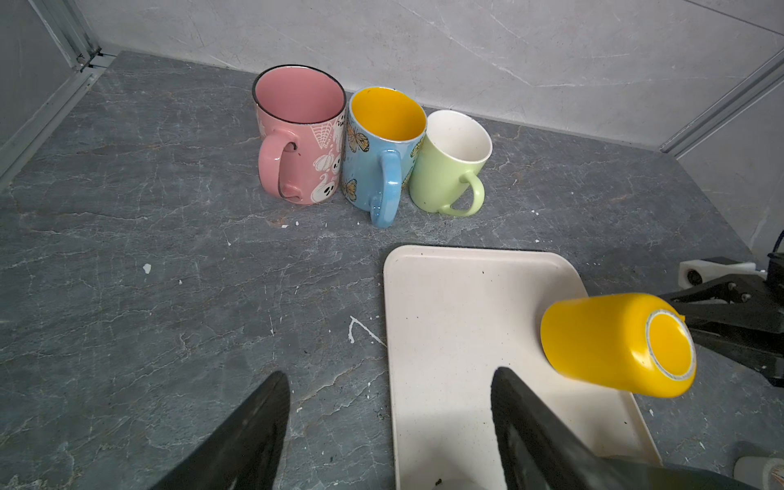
Judging by the image, which way, down or up, should the green mug seen at (x=455, y=133) go to reach the beige tray seen at (x=469, y=300)?
[A] down [B] up
A
Would the robot find the blue butterfly mug seen at (x=388, y=119) too wide for its fingers, which open to 5.7 centimetres?
[A] Yes [B] No
A
In the image, to move the blue butterfly mug seen at (x=388, y=119) to the beige tray seen at (x=469, y=300), is the direction down or up?
[A] up [B] down
B
